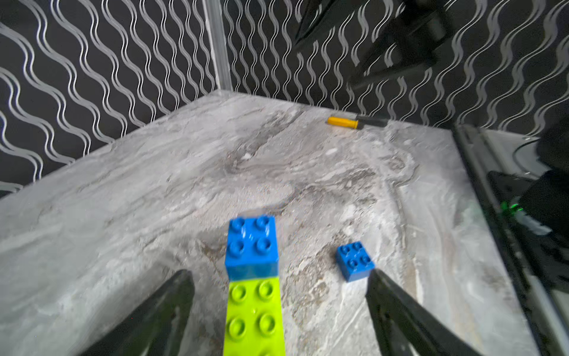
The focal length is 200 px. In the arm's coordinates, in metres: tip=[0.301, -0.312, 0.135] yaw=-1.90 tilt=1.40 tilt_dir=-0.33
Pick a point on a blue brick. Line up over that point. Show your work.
Blue brick: pixel (252, 255)
Spot straight below the gripper: (280, 301)
Offset right in the image ≈ -0.016 m
Offset up in the image ≈ 0.016 m
Image right, in the arm's axes = (cos(yaw), sin(yaw)) = (cos(-1.90), sin(-1.90)) = (-0.323, -0.946)
Image up, in the arm's axes = (-sin(yaw), cos(yaw)) = (0.946, -0.323)
Move = offset right * image right + offset up * image up = -0.016 * (-0.323, -0.946) + 0.016 * (0.946, -0.323) = (0.020, 0.010) m
Target = tip + move = (0.301, -0.312) + (0.020, 0.010) = (0.321, -0.302) m
Distance to move = sqrt(0.020^2 + 0.010^2) = 0.022 m
Already lined up (within 0.02 m)? 0.022 >= 0.02, so no
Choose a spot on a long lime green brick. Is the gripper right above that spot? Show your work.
Long lime green brick: pixel (253, 323)
Spot straight below the gripper: (280, 301)
Offset right in the image ≈ -0.014 m
Offset up in the image ≈ -0.010 m
Image right, in the arm's axes = (cos(yaw), sin(yaw)) = (cos(-1.90), sin(-1.90)) = (-0.323, -0.946)
Image up, in the arm's axes = (-sin(yaw), cos(yaw)) = (0.946, -0.323)
Move = offset right * image right + offset up * image up = -0.014 * (-0.323, -0.946) + (-0.010) * (0.946, -0.323) = (-0.005, 0.016) m
Target = tip + move = (0.301, -0.312) + (-0.005, 0.016) = (0.296, -0.296) m
Distance to move = sqrt((-0.005)^2 + 0.016^2) = 0.017 m
Lined up (within 0.02 m)? 0.017 < 0.02, so yes
